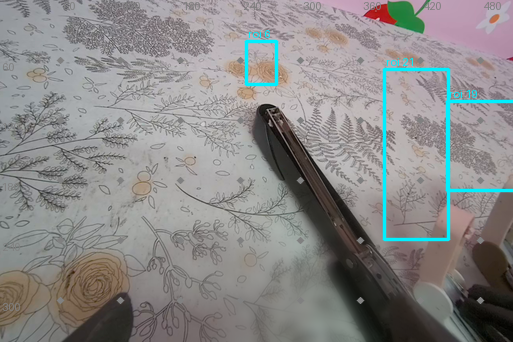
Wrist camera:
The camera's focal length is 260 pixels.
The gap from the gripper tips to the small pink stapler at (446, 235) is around 5.6 in.
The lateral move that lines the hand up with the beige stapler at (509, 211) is 8.0 in to the right.
